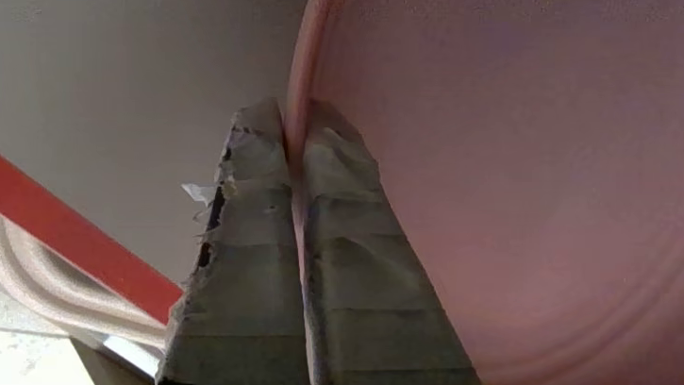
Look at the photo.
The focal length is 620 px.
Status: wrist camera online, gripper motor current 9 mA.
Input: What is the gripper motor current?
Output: 9 mA
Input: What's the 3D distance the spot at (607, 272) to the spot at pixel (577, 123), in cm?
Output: 5.9 cm
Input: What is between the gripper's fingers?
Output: The rim of a pink object
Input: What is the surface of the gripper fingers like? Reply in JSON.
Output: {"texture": "wrinkled, tape-like wrapping", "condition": "worn, with ragged edges"}
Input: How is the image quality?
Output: The image is rather soft and dim, with a bright patch at the lower left.
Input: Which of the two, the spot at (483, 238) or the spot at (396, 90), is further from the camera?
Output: The spot at (483, 238)
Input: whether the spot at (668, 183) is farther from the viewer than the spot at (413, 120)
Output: Yes
